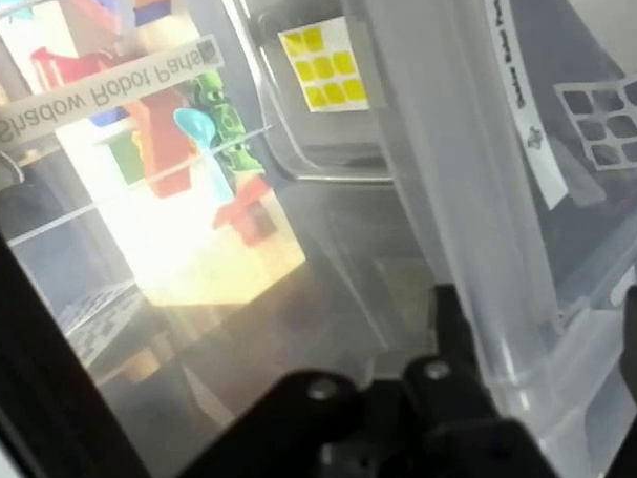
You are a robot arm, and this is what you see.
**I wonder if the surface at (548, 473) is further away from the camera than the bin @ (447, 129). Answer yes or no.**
no

